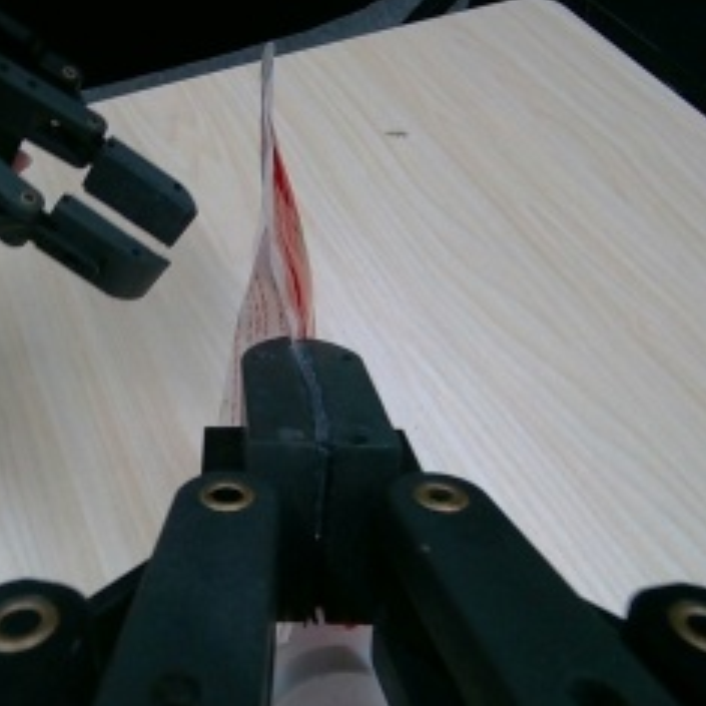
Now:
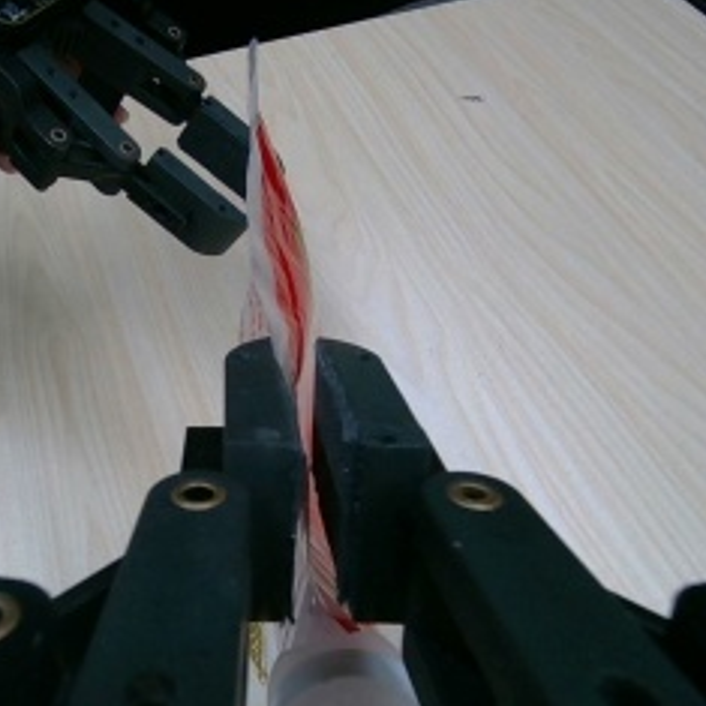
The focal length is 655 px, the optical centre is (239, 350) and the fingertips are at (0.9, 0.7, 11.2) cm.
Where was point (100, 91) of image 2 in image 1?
out of view
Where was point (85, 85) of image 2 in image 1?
out of view
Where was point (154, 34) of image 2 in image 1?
[47, 76]
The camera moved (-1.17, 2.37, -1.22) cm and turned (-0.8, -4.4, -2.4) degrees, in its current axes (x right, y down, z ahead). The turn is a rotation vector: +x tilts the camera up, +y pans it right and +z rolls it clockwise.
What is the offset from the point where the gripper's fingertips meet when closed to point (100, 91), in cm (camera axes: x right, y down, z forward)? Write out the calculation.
In image 1: out of view, so can't triangulate
Depth ≈ 25.6 cm
Right of the camera = (x − centre x) × depth / focal length = (100 − 239) × 25.6 / 655 = -5.4 cm
Down from the camera = (y − centre y) × depth / focal length = (91 − 350) × 25.6 / 655 = -10.1 cm
From the fingertips = (right, down, depth) − fingertips = (-5.4, -10.1, 25.6) − (0.9, 0.7, 11.2) = (-6.3, -10.8, 14.4) cm
Would closing now pinch that exact spot? no
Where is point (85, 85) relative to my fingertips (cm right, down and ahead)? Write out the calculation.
In image 1: out of view, so can't triangulate
Depth ≈ 25.4 cm
Right of the camera = (x − centre x) × depth / focal length = (85 − 239) × 25.4 / 655 = -6.0 cm
Down from the camera = (y − centre y) × depth / focal length = (85 − 350) × 25.4 / 655 = -10.3 cm
From the fingertips = (right, down, depth) − fingertips = (-6.0, -10.3, 25.4) − (0.9, 0.7, 11.2) = (-6.9, -11.0, 14.2) cm
Would closing now pinch that exact spot? no
